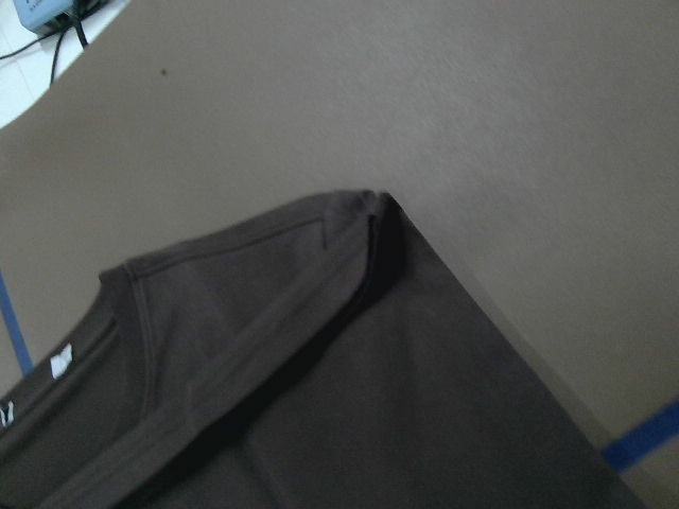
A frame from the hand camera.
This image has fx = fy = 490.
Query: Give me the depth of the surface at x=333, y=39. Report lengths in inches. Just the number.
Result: 10.9
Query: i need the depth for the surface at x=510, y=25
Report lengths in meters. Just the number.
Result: 0.237
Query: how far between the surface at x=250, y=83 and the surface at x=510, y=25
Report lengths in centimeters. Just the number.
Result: 14.7
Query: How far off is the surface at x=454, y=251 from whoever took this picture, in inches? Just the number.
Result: 8.8
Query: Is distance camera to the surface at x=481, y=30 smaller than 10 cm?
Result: Nope
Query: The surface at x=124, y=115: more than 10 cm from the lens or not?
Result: Yep
